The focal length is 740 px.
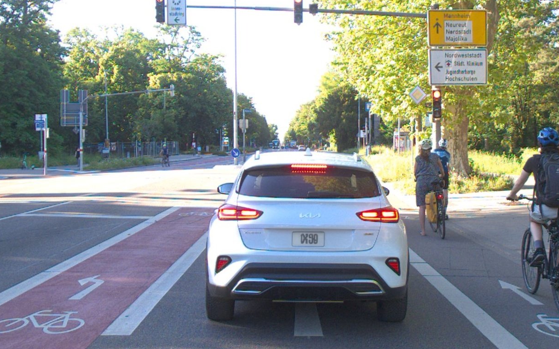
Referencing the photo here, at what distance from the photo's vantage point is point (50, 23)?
261 ft

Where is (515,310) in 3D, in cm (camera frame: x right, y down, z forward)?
(234, 129, 730)

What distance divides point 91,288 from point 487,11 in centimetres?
1968

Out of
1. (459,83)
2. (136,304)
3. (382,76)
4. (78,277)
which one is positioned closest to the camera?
(136,304)

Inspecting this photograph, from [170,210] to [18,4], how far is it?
5116 centimetres

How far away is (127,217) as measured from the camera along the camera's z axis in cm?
1636

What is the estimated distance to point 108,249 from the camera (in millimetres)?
11422

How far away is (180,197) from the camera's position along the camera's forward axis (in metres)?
22.6

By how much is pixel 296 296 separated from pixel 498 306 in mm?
2452

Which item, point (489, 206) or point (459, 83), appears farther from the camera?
point (459, 83)

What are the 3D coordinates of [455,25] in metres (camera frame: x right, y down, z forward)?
(5.27, -4.26, 21.94)

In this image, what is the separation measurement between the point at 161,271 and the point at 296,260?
12.3 ft

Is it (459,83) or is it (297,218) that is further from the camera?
(459,83)

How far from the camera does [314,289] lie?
6.04 m

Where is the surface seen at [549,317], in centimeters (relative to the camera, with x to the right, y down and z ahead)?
(254, 129, 693)

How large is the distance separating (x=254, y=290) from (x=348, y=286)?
759 millimetres

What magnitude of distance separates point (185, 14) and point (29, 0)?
44671 millimetres

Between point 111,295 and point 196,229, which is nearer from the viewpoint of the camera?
point 111,295

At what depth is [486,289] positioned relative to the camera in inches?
329

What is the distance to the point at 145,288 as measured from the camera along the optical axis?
27.3 ft

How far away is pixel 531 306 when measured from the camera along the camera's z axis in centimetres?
747

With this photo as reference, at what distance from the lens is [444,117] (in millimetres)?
24703

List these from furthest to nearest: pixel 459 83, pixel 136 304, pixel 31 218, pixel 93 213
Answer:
1. pixel 459 83
2. pixel 93 213
3. pixel 31 218
4. pixel 136 304
